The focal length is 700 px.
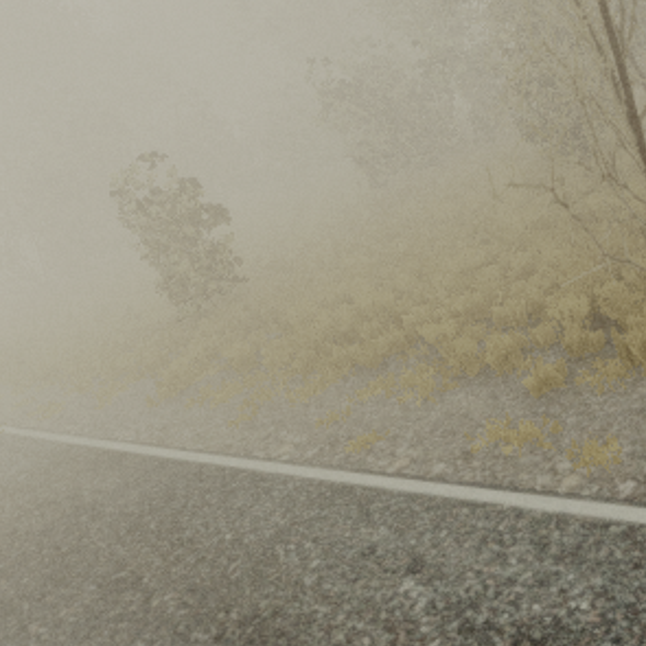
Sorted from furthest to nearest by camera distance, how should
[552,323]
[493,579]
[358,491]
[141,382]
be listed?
1. [141,382]
2. [552,323]
3. [358,491]
4. [493,579]

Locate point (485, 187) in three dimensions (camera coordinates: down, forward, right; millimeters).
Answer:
(-3283, 16221, 3918)

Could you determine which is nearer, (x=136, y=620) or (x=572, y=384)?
(x=136, y=620)

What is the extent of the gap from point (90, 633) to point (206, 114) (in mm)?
30975

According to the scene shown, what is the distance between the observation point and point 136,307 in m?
20.4

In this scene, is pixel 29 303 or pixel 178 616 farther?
pixel 29 303

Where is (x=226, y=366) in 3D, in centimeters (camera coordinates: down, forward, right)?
(69, 1283, -154)

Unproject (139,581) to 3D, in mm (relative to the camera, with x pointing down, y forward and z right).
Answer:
(2318, 7155, -1584)

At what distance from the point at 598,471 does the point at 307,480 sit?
10.1 ft

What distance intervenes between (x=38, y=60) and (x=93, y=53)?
12.5 feet

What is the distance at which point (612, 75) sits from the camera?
6784 mm

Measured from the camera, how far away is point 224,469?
8720mm

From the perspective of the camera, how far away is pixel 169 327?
16523 millimetres

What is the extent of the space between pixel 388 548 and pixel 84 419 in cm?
929

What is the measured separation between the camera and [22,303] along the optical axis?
3270 centimetres

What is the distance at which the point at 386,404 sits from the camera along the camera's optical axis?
8.70 metres

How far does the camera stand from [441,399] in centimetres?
814

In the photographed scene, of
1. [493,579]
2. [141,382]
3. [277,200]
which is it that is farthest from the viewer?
[277,200]

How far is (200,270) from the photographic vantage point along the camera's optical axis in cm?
1548

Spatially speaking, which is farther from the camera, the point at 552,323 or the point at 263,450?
the point at 263,450

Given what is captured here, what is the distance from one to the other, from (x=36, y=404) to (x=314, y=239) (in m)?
7.27

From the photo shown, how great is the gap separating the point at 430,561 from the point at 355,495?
1498 millimetres
